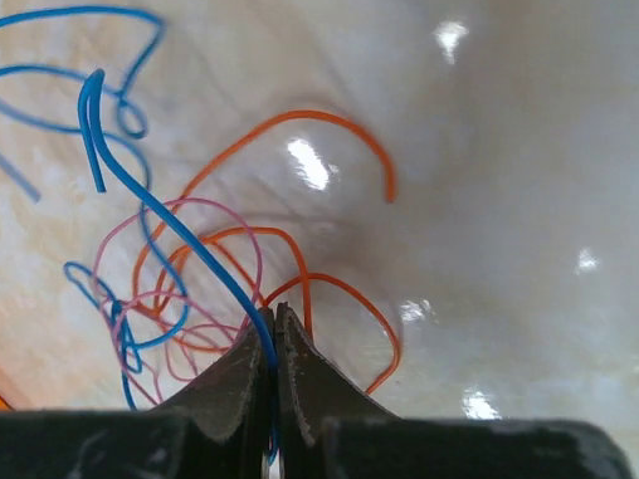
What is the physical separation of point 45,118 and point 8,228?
7.6cm

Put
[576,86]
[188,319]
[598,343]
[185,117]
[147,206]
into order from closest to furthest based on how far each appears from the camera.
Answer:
1. [576,86]
2. [598,343]
3. [185,117]
4. [147,206]
5. [188,319]

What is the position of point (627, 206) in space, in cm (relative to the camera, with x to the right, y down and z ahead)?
(6.2, -0.7, 10.3)

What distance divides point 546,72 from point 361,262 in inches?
2.54

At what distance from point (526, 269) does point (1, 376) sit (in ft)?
1.09

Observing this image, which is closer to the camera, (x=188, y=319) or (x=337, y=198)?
(x=337, y=198)

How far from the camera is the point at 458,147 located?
11.2 centimetres

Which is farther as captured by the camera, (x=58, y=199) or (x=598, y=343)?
(x=58, y=199)

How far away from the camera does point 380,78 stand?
112mm

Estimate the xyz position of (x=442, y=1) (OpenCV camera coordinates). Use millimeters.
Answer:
(24, -47, 100)

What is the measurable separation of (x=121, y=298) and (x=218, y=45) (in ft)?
0.39

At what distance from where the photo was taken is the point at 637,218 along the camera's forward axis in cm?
10.3

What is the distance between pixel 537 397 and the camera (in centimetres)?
13.5

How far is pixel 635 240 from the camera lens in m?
0.10

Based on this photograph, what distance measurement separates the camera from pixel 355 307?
14.7 centimetres

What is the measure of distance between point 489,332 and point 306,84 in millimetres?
79

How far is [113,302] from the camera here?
20.5cm

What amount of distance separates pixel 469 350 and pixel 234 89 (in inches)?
3.73

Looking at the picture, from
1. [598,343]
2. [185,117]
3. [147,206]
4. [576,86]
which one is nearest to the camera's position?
[576,86]

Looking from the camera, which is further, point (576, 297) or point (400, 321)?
point (400, 321)

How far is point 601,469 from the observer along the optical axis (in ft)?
0.11

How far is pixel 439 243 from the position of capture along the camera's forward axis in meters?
0.12

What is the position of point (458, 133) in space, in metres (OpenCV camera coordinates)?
(0.030, -0.023, 0.111)
